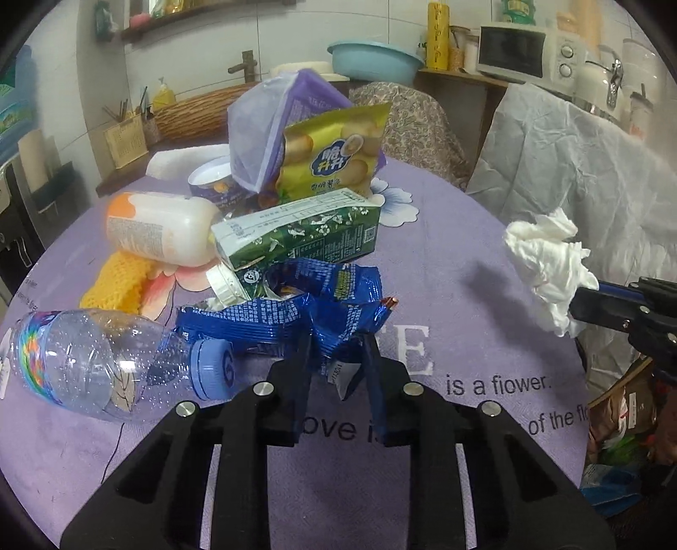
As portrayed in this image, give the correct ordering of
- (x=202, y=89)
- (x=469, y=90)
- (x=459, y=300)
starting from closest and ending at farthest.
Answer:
(x=459, y=300) < (x=202, y=89) < (x=469, y=90)

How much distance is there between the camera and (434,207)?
283 mm

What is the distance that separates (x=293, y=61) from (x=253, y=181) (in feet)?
3.487

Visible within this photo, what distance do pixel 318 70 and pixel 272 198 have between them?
59.3cm

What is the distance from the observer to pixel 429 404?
0.228 feet

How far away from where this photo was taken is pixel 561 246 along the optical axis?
0.102m

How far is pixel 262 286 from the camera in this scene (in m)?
0.153

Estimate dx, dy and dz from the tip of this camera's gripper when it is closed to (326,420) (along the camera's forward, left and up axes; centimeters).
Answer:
(-0.7, 0.7, -4.4)

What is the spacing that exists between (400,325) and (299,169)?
0.130 m

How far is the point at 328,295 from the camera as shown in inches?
5.92

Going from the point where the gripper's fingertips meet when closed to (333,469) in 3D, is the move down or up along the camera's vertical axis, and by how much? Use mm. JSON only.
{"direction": "down", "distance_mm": 64}

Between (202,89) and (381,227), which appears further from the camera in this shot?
(202,89)

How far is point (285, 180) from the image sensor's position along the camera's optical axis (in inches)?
6.94

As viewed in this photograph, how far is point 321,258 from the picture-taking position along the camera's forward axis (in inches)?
7.39

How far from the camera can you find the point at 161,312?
17.5 centimetres

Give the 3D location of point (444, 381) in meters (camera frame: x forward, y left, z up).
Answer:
(0.139, -0.064, -0.066)

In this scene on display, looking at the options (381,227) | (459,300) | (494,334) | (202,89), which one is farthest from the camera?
(202,89)

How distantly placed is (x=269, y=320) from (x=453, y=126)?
52.65 inches

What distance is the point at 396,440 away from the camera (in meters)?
0.064

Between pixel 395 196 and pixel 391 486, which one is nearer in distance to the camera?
pixel 391 486

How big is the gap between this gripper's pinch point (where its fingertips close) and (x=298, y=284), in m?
0.047

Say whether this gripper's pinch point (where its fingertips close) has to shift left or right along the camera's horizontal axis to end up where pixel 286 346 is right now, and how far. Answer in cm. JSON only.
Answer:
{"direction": "left", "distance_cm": 2.6}

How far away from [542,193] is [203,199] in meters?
0.771

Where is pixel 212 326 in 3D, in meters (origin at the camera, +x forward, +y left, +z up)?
(0.124, 0.066, -0.028)

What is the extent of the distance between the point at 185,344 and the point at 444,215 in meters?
0.272

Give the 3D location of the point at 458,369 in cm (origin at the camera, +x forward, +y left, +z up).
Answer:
(14.3, -7.5, -6.1)
